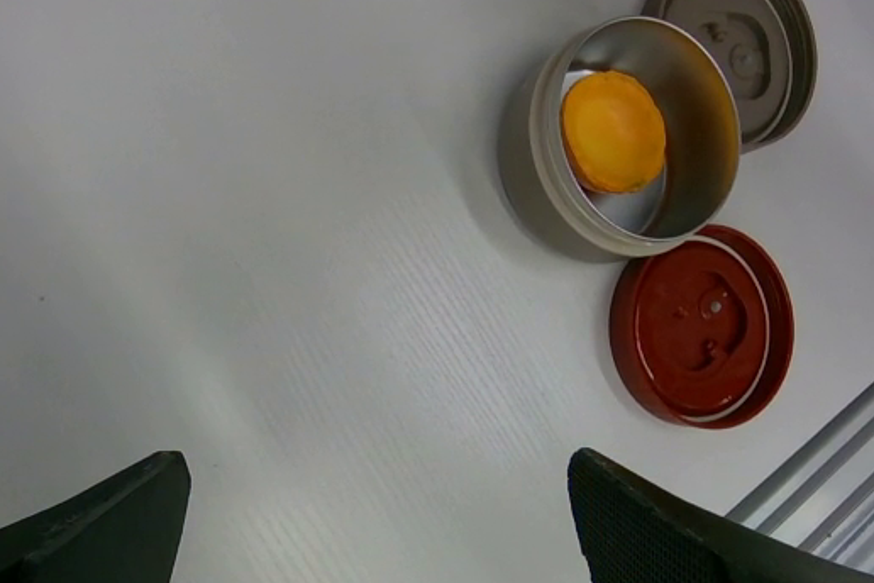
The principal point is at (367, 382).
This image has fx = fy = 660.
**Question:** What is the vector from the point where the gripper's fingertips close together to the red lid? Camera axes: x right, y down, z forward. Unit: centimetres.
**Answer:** (19.5, -4.9, 23.5)

